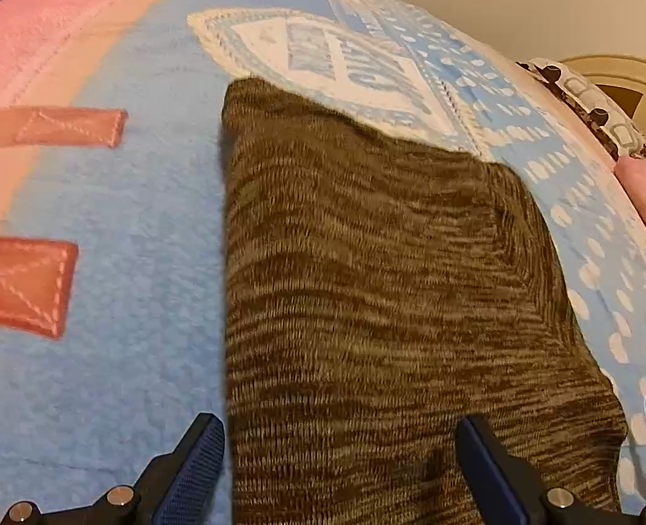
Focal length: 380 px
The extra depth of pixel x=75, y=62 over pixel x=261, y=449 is 0.132 m.
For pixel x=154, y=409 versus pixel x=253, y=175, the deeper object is pixel x=253, y=175.
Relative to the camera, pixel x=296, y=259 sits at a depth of 0.117 m.
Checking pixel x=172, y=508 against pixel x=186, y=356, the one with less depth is pixel x=172, y=508.
